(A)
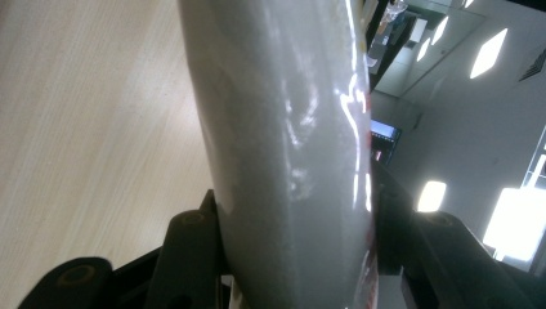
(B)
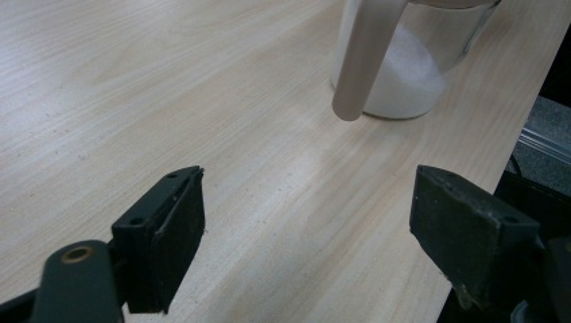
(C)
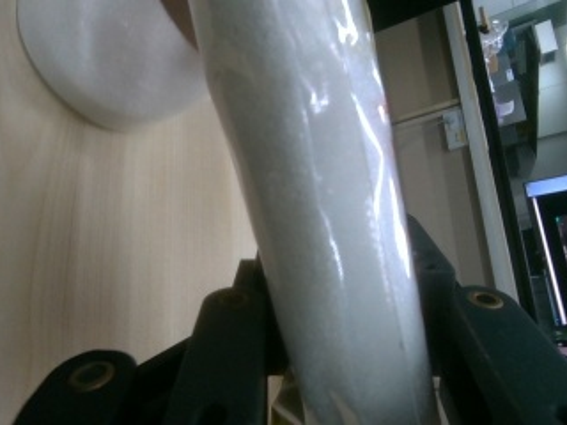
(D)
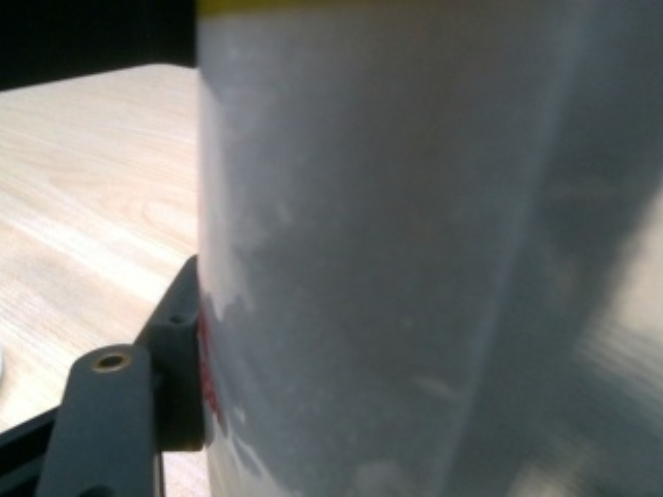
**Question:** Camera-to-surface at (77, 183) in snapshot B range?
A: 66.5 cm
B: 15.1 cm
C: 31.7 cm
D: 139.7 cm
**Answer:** B

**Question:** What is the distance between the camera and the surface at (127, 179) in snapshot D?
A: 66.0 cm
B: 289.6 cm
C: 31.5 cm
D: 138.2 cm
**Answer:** C

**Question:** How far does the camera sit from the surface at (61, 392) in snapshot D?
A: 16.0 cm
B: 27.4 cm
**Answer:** A

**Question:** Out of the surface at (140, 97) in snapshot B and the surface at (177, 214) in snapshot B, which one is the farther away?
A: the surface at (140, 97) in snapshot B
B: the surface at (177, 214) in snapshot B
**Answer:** A

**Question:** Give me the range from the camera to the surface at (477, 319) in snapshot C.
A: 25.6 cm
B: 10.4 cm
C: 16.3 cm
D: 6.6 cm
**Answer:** D

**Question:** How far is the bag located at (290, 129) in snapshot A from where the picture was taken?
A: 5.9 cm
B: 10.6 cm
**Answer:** A

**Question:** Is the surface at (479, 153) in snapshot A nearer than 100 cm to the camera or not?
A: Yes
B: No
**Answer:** B

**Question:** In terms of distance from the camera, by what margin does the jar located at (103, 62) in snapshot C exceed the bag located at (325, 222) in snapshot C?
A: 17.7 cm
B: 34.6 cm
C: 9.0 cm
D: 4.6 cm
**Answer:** C

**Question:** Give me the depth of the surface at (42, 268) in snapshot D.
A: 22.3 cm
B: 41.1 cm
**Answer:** A

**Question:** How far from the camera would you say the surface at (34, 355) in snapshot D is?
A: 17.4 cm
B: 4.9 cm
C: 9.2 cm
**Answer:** A

